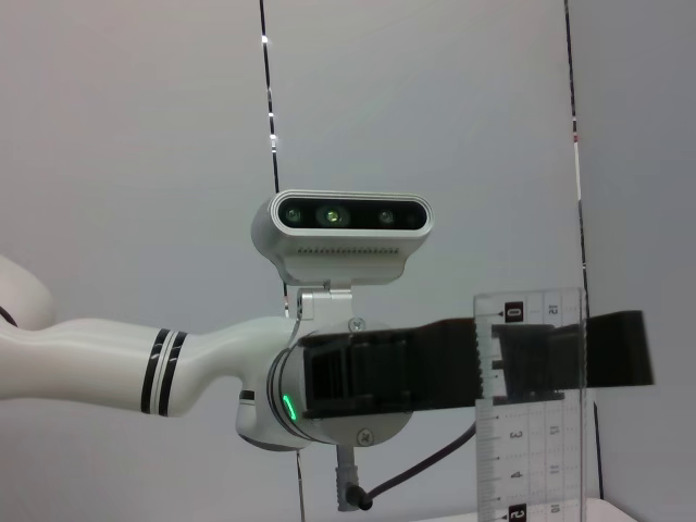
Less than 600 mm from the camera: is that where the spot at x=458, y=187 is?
nope
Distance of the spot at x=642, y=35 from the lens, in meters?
0.721
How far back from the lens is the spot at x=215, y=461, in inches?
33.1
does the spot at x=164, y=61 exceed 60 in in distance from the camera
nope
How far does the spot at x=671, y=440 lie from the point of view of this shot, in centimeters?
73.0
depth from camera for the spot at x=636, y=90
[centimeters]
73.9
